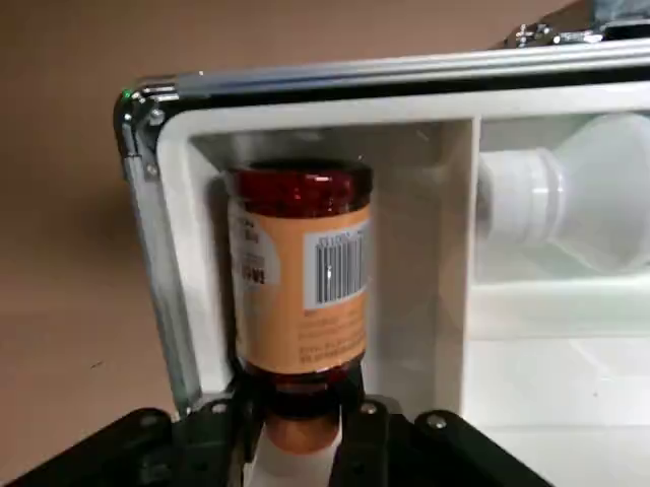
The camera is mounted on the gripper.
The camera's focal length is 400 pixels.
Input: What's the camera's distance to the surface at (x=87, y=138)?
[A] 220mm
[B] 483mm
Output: A
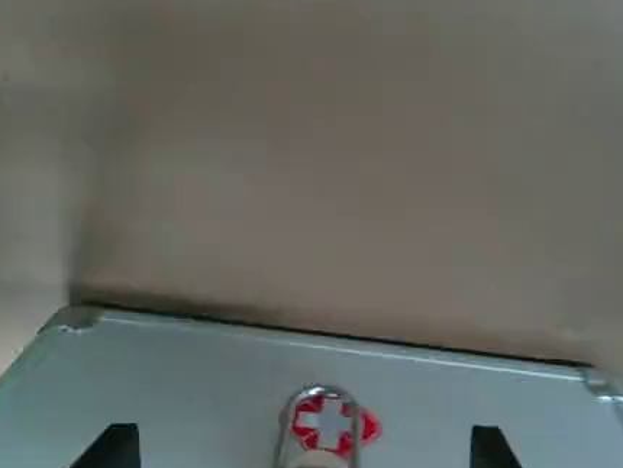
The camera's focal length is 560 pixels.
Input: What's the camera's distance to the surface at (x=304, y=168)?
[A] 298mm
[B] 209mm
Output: B
